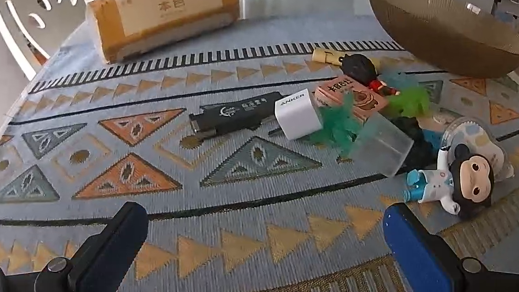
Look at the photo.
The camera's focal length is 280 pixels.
I'm curious, is the white Anker charger wider than 10 millimetres? Answer yes or no.
yes

With the white Anker charger as the destination, does the tissue pack travel closer to the camera or farther from the camera?
closer

If the tissue pack stays put, which way does the white Anker charger go to reach it, right or left?
left

left or right: which way should the brown oval bowl at column 444, row 32 move to be centred horizontally in the shot?
left

Express, in the camera's frame, the shift needed to bring the brown oval bowl at column 444, row 32 to the location of the orange box at column 350, row 97: left/right, up/down, forward/back. [mm] A rough figure will do.
left by 115 millimetres, down by 73 millimetres, back by 7 millimetres

On the image's horizontal axis, does the brown oval bowl at column 444, row 32 fall left or right of the black stapler-like bar?
right

